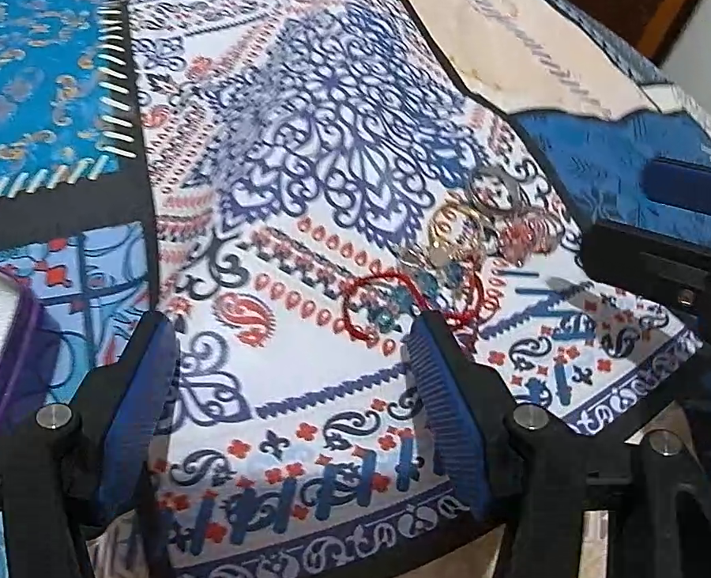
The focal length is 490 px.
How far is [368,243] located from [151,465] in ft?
0.305

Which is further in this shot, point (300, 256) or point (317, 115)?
point (317, 115)

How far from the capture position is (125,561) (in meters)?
0.098

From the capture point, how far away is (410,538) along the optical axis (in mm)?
104

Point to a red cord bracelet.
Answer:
(372, 311)

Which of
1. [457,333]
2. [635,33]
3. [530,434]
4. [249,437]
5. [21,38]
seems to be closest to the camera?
[530,434]

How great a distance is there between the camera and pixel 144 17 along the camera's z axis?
22.6 cm

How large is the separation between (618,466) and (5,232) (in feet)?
0.723

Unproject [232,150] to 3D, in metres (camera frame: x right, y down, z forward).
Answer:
(-0.046, -0.051, 0.171)

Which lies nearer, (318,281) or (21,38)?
(318,281)

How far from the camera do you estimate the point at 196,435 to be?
0.115 m

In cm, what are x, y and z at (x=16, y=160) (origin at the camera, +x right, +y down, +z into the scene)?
(-15.7, -5.4, 18.0)

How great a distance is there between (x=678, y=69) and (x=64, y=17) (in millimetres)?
1339

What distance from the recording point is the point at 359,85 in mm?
179

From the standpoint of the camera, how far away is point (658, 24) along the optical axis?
0.940 meters

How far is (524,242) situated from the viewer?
0.549 feet

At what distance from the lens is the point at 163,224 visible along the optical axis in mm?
179

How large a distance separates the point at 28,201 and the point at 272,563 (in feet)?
0.578
